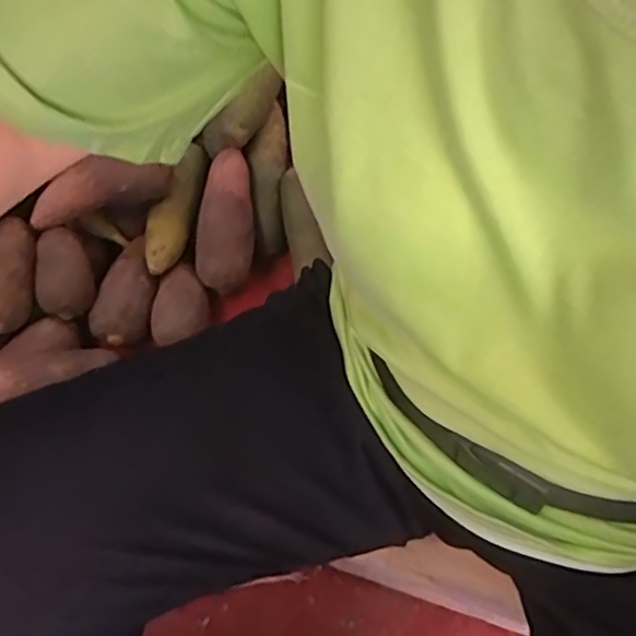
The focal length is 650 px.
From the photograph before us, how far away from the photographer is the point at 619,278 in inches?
9.27

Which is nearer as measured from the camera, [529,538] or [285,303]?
[529,538]

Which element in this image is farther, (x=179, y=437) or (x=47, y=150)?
(x=179, y=437)

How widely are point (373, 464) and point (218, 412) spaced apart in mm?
106

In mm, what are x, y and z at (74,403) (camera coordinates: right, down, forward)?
(-128, 45, 342)

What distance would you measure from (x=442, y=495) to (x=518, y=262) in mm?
165

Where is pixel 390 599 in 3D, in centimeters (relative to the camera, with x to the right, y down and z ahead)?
(7.5, 29.2, 67.5)

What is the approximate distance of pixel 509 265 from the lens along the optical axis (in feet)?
0.88

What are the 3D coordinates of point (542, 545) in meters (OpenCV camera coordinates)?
(0.122, 0.124, 0.353)

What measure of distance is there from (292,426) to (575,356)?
0.560 feet

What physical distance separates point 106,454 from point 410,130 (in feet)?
0.70

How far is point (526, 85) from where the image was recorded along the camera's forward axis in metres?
0.22

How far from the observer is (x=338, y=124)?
0.868ft

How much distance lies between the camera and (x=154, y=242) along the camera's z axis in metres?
0.84

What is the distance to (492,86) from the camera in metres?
0.23

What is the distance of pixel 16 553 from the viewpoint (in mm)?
295

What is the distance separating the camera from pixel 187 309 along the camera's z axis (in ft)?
2.66

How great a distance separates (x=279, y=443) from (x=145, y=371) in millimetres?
86

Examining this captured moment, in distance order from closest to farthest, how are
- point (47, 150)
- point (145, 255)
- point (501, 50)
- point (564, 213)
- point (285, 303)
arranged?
point (501, 50) → point (564, 213) → point (47, 150) → point (285, 303) → point (145, 255)

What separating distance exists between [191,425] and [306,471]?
73 millimetres

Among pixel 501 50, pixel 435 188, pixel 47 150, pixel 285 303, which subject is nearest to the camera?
pixel 501 50

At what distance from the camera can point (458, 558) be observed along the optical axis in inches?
19.28

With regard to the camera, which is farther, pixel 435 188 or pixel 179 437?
pixel 179 437
